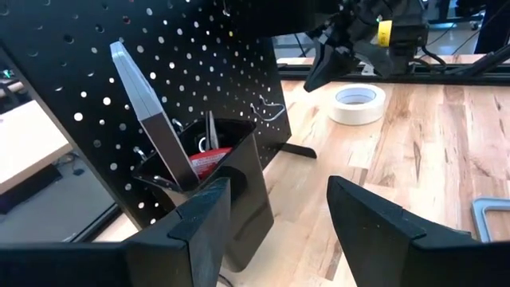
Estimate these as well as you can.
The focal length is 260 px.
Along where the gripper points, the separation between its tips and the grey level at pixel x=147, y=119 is 0.058 m.
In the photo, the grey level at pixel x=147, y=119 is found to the left of the gripper.
